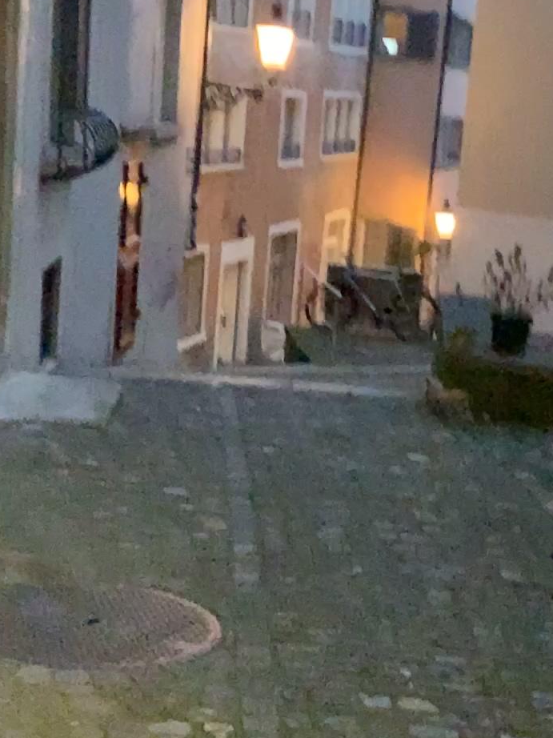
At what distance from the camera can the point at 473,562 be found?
14.9 feet

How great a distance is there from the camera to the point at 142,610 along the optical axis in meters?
3.66

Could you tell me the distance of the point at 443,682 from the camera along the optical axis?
3.38m

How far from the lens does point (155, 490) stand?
4784mm

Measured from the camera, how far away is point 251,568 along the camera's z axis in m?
4.26

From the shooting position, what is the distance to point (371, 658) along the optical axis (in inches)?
138
